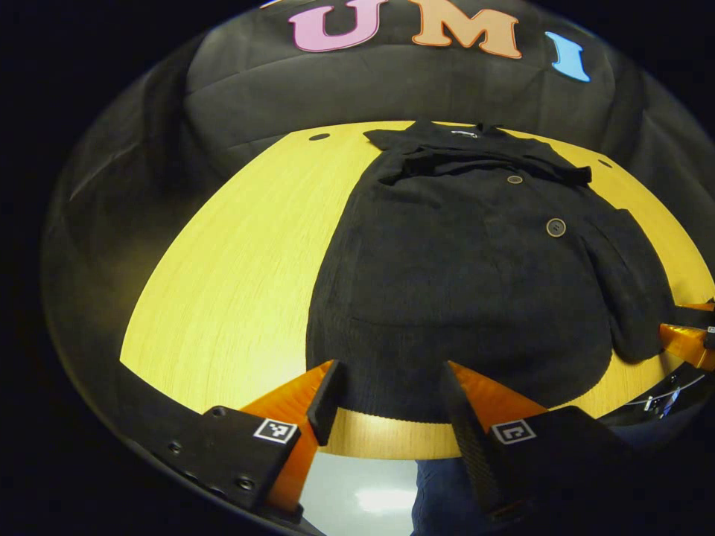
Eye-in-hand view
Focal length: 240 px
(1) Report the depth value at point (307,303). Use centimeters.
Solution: Estimated at 16.8 cm.
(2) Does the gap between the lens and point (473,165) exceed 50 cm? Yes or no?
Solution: No.
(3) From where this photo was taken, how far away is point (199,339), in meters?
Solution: It's 0.157 m away.
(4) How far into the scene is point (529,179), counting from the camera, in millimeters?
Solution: Its depth is about 229 mm.
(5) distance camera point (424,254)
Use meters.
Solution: About 0.175 m from the camera.
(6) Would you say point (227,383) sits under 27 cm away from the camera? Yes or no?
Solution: Yes.
